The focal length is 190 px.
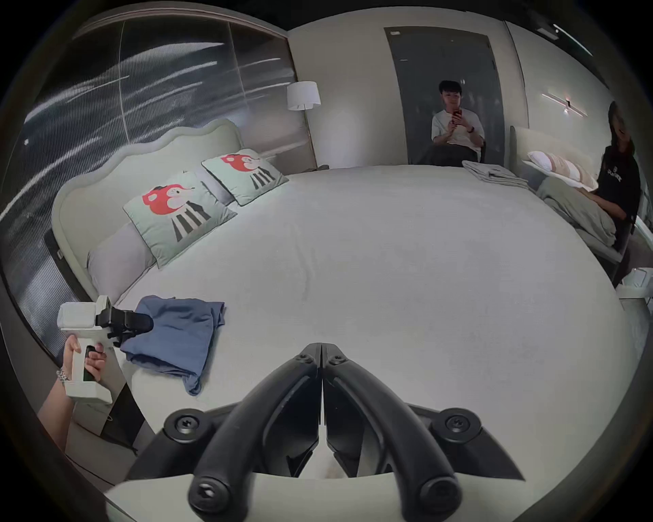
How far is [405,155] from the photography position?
7.397ft

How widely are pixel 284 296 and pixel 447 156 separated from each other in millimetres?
1455

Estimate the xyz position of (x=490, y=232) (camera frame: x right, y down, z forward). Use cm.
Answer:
(40.4, -7.3, 36.0)

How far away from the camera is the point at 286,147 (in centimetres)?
204.1

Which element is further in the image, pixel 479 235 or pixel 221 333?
pixel 479 235

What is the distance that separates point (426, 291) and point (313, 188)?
78.0 cm

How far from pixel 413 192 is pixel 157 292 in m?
0.925

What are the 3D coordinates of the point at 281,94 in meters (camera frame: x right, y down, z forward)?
(-0.570, -2.117, 1.793)

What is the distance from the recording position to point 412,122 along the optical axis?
1.939 meters

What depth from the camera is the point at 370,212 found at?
0.545m

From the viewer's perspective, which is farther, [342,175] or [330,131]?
[330,131]

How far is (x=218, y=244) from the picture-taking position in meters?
0.596

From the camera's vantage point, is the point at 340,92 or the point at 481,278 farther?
the point at 340,92

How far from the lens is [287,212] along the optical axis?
0.688 m

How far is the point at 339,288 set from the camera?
1.074 feet

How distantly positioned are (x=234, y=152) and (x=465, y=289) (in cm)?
171.8

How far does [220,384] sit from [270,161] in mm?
2105

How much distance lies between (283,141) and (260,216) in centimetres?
178.3

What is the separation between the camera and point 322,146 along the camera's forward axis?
99.96 inches

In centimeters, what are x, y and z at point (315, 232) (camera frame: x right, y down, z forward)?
(-2.9, -7.9, 50.9)

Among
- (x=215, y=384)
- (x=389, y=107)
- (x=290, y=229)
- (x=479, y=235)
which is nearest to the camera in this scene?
(x=215, y=384)

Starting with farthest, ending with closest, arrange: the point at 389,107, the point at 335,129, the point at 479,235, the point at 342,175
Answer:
the point at 335,129, the point at 389,107, the point at 342,175, the point at 479,235

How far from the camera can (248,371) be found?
0.739ft
